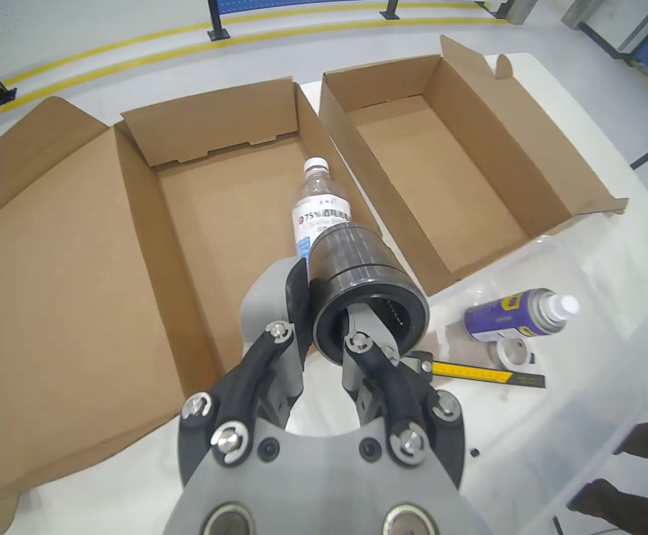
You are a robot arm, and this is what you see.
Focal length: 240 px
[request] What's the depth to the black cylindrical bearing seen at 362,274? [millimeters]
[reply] 107 mm or so.
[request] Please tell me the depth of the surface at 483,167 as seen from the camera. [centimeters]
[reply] Depth: 37.1 cm.
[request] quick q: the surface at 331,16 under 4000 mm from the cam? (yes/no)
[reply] yes
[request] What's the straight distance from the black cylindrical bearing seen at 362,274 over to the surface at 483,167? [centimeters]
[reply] That's roughly 39.6 cm.
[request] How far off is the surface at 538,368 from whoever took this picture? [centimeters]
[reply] Close to 29.3 cm.
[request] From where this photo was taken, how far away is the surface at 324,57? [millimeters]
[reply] The depth is 1683 mm.
